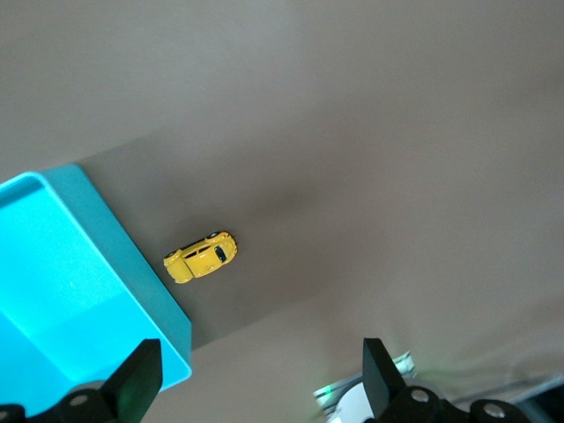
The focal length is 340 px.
What's the depth of point (95,316) in this frame? (Unit: millimeters) No need to be exact. Tell me briefly.
Estimated at 527 mm.
Report the depth value at point (185,60). (Unit: millimeters) No need to be exact. Tell me briefly.
Approximately 416 mm.
Does the gap between the lens and point (435,312) exceed 1200 mm? Return a boolean.
False
Find the distance between point (46,390) and the camera. (Unit: millimeters) No need to be exact. Tell me briefly.
Roughly 523 mm from the viewpoint.
For this image, determine the depth of point (520,359). (Unit: millimeters) No need to be exact. Tell me briefly.
Looks like 704 mm.
Estimate the camera's range to point (493,255). (Unit: millimeters) No need to be exact. Tell me briefly.
I'd say 595 mm.
How far does the camera sit from point (81,287)? (Unit: millimeters) No need to be exact. Tell me briefly.
Approximately 506 mm.
Give the 3D distance separating point (81,287) and point (493,255). (Unit: millimeters) No need to be exact. Tell me briefly.
Somewhere around 678 mm.
